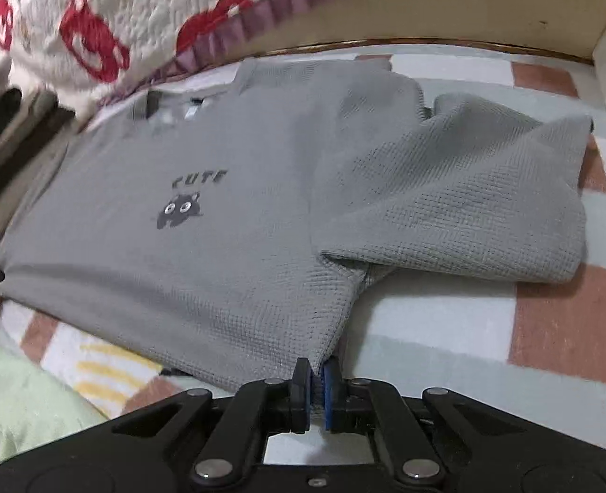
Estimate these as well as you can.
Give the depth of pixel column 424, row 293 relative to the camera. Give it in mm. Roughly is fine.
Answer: Looks like 172 mm.
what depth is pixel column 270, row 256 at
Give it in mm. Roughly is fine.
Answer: 199 mm.
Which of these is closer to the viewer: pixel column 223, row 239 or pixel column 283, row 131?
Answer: Pixel column 223, row 239 sits closer.
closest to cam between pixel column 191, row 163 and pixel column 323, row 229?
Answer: Pixel column 323, row 229 is in front.
